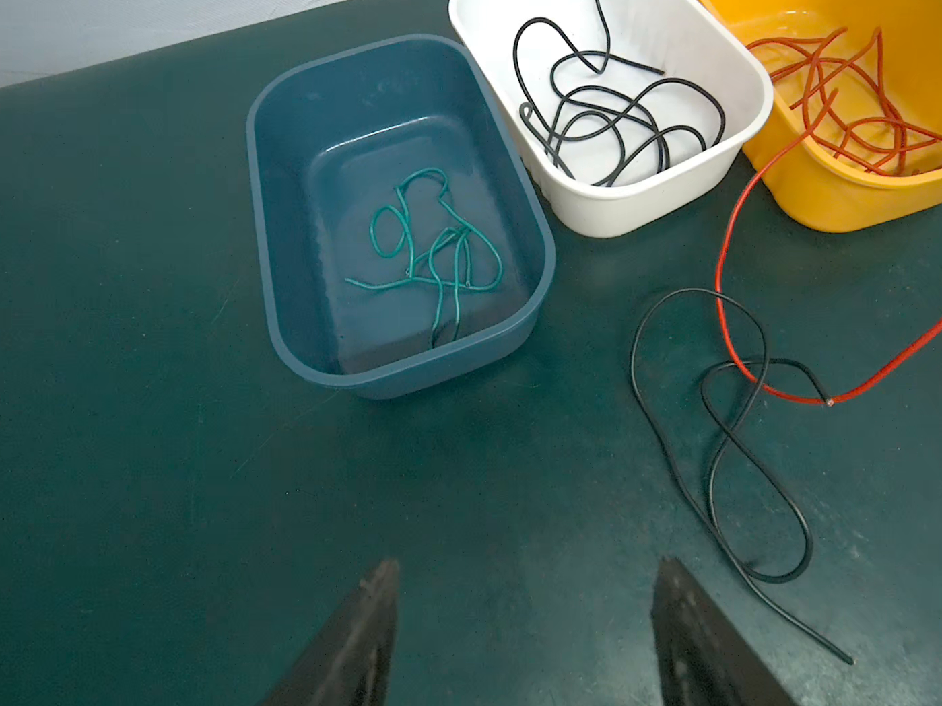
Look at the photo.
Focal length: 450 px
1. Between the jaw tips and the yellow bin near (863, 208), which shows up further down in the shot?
In the shot, the jaw tips appear further down.
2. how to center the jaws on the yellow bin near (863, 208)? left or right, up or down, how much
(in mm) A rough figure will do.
Just 225 mm right and 24 mm up.
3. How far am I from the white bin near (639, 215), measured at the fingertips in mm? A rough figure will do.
Roughly 258 mm.
